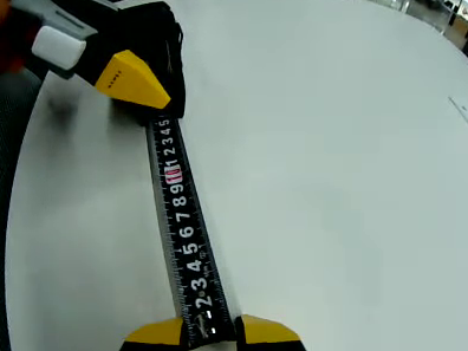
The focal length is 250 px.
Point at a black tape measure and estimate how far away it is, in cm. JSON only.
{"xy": [193, 271], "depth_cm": 12.4}
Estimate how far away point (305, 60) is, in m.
0.240
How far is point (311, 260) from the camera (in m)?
0.142
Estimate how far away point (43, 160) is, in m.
0.182
